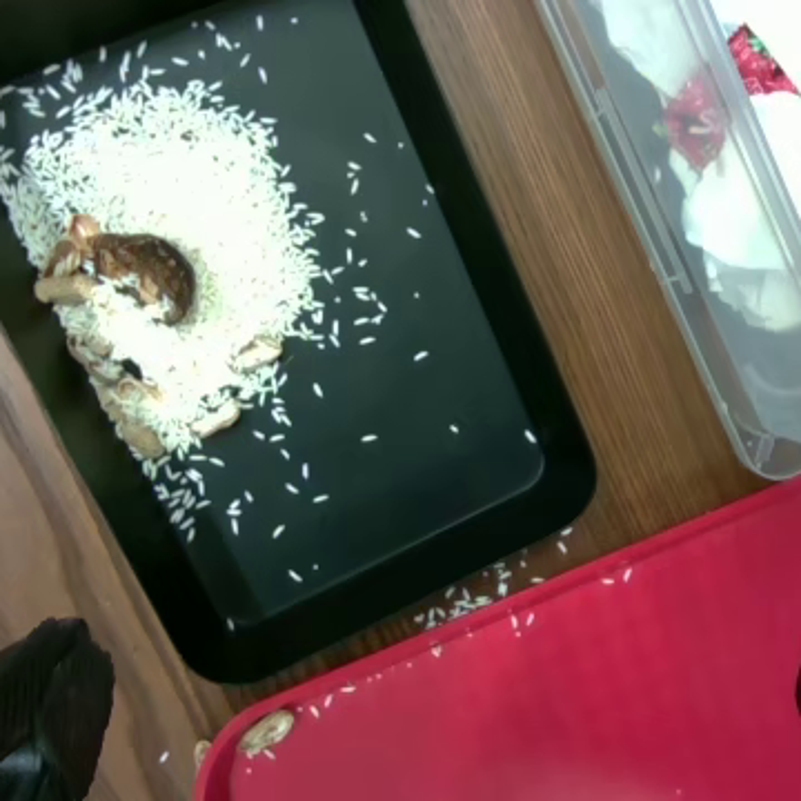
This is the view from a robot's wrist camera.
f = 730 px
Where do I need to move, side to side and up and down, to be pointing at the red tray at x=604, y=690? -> You'd go 0.076 m right and 0.220 m down.
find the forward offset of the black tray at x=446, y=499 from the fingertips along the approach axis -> 0.214 m ahead.
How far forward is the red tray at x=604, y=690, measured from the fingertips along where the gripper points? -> Close to 0.193 m.
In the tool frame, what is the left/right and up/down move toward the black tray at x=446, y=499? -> Move the gripper 0.004 m left and 0.118 m down.
